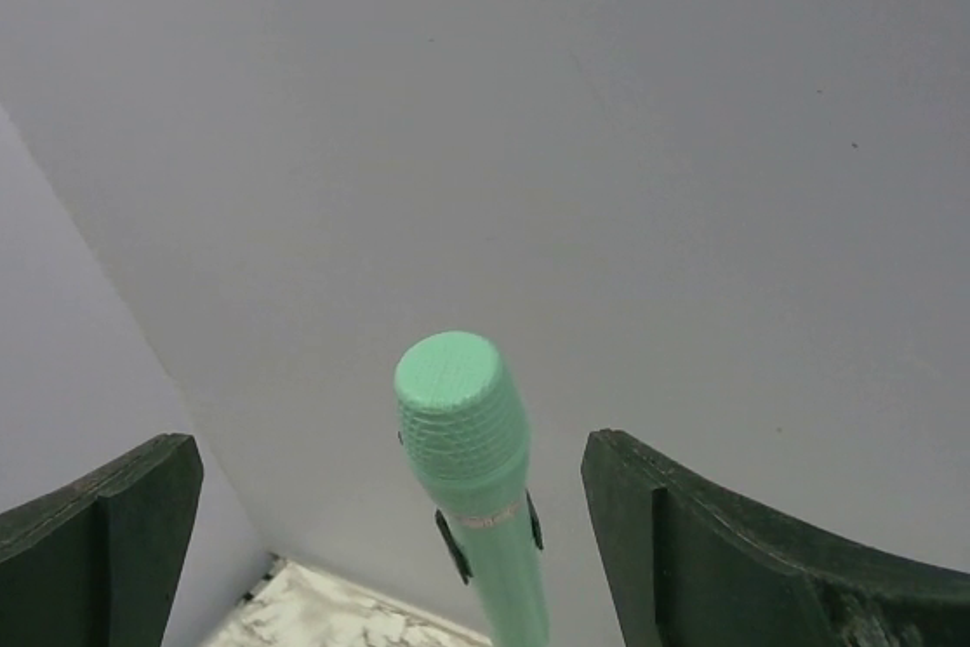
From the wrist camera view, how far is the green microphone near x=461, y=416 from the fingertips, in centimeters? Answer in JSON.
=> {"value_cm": 6.6}
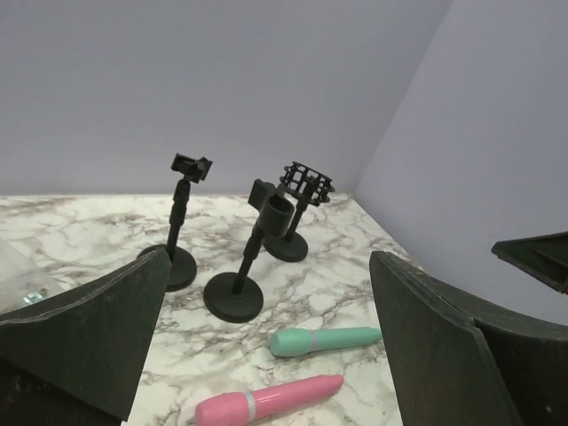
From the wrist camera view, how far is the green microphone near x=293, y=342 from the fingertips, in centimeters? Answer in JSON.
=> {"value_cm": 44.3}
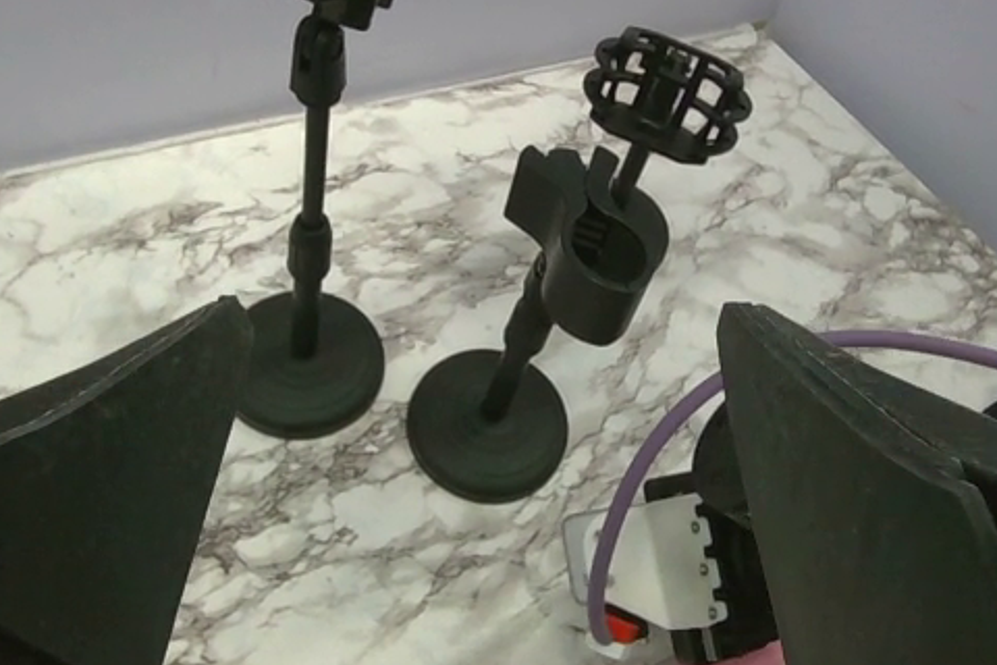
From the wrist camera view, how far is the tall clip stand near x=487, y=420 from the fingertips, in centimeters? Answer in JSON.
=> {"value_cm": 40.6}
